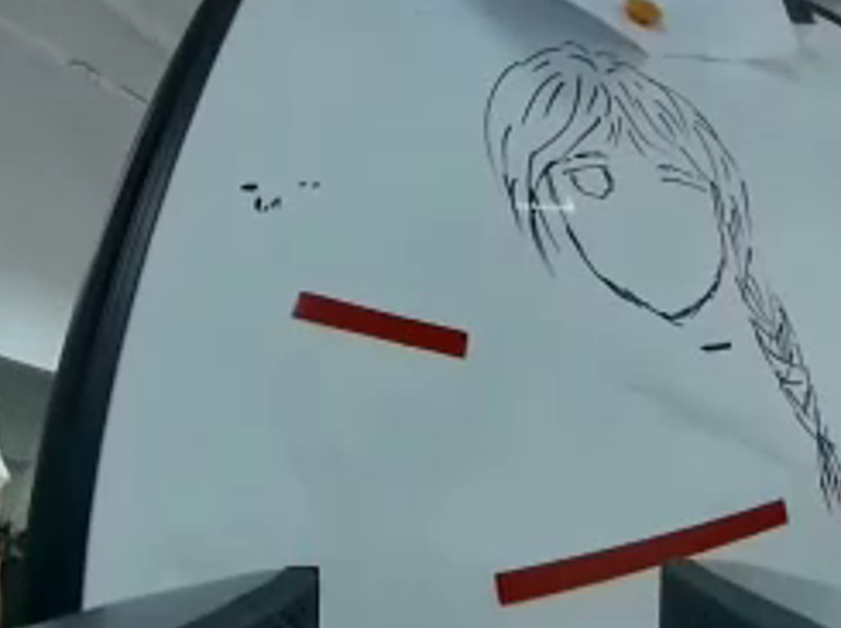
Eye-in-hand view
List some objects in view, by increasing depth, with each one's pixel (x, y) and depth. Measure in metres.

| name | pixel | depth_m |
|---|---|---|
| red strip | [513, 588] | 0.157 |
| red strip | [413, 334] | 0.186 |

